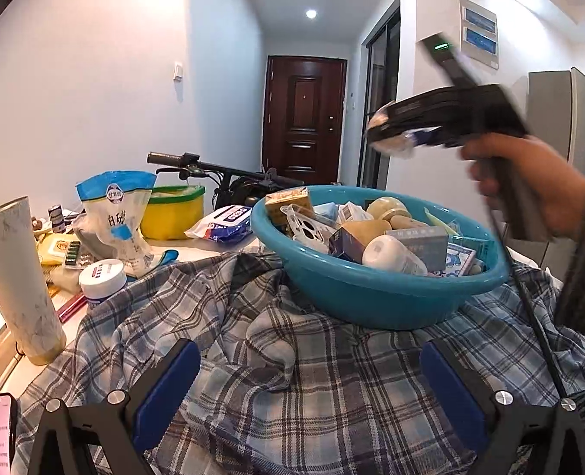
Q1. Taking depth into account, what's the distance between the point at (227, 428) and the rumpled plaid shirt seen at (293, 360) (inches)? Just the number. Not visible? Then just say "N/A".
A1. 3.4

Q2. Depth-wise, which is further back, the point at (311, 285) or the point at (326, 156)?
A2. point at (326, 156)

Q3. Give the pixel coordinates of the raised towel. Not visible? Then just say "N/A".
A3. N/A

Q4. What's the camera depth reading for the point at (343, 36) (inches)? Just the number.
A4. 114.7

